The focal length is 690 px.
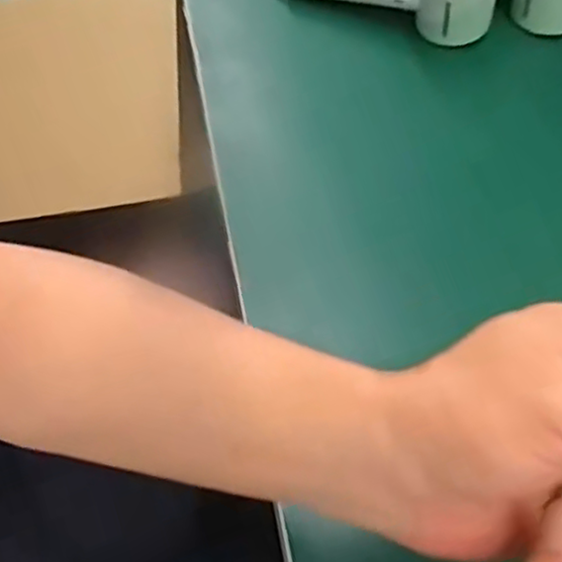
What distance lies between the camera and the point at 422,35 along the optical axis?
0.593 m

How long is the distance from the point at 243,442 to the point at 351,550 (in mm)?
234

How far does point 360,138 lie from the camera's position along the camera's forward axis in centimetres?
55.7

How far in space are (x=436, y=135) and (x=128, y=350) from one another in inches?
14.21

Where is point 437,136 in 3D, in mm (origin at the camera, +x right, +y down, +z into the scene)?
(124, -115, 555)

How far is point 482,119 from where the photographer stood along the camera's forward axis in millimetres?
555

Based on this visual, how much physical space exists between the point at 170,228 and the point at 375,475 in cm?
37.5

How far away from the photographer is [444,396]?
0.777 feet

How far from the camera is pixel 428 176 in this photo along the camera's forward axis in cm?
55.6

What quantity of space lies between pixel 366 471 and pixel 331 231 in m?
0.335

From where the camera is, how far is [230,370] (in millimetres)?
269

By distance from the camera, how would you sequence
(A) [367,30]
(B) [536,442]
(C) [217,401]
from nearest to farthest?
(B) [536,442], (C) [217,401], (A) [367,30]

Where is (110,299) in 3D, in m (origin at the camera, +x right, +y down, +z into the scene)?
(-0.076, 0.008, 0.303)

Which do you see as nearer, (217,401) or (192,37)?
(217,401)

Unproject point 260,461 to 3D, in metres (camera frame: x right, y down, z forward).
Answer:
(-0.008, 0.069, 0.267)

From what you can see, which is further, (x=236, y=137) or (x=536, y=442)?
(x=236, y=137)

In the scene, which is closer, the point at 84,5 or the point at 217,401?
the point at 217,401

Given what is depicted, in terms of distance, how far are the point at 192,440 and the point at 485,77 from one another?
16.96 inches

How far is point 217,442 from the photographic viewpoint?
0.273 metres

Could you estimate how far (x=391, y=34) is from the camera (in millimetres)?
597

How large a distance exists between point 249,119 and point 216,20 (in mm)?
122

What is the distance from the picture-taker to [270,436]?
10.26 inches

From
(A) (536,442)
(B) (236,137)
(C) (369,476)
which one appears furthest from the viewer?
(B) (236,137)
